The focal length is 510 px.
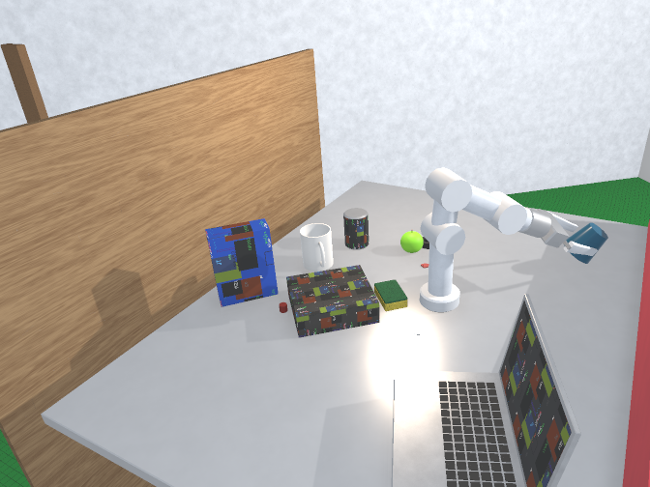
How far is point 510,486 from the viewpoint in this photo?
0.807 metres

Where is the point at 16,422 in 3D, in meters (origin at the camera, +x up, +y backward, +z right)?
(-0.413, -1.227, -0.707)

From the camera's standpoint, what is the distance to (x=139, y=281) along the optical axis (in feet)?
4.748

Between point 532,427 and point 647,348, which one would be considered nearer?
point 532,427

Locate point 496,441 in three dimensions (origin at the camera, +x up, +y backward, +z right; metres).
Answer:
(-0.350, -0.887, 0.303)

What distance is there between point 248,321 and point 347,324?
25.1 centimetres

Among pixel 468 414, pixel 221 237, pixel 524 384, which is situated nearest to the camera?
pixel 524 384

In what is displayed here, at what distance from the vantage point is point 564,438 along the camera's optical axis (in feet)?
2.245

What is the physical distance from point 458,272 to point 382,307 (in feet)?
0.885

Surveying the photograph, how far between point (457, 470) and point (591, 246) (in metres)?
0.761

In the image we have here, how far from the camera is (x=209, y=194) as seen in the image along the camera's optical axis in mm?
1609

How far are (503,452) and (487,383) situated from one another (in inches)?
6.55

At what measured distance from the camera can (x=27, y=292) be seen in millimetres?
1185

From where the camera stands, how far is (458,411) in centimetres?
95.2

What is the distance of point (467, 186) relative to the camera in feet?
3.621

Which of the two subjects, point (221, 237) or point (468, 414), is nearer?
point (468, 414)

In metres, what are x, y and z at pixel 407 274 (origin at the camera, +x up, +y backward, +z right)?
(-0.088, -1.408, 0.229)

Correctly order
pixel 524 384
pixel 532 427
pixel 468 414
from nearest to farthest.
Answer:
1. pixel 532 427
2. pixel 524 384
3. pixel 468 414

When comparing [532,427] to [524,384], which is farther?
[524,384]

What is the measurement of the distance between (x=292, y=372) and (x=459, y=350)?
0.371 meters

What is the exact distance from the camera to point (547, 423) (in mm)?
747

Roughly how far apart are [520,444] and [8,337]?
1.081 meters

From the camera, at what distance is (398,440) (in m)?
0.908
